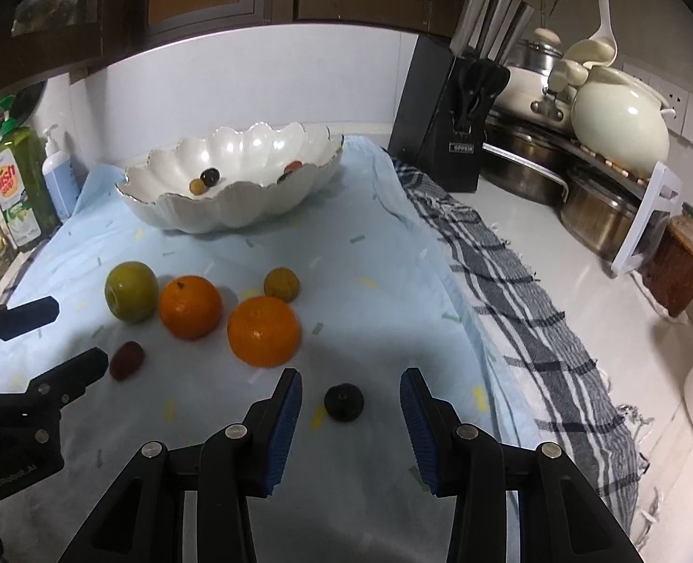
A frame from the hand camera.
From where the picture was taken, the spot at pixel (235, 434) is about 2.8 inches away.
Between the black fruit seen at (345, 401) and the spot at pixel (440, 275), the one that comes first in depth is the black fruit seen at (345, 401).
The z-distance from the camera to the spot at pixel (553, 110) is 12.2 inches.
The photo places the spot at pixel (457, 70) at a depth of 10.3 inches.
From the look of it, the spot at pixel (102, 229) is 11.9 inches from the camera.
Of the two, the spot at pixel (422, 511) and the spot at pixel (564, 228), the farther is the spot at pixel (564, 228).
